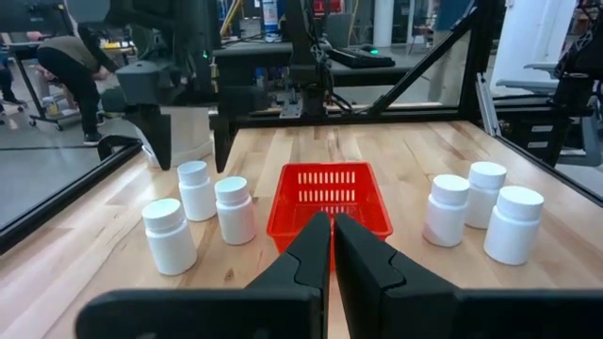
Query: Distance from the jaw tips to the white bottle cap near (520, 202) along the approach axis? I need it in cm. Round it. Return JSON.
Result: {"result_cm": 12}
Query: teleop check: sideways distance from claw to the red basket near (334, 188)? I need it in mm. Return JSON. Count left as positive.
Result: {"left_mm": -24}
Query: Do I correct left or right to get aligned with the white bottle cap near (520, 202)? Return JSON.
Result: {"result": "right"}
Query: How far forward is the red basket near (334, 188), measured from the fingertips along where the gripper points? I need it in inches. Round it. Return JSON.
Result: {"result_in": 9}
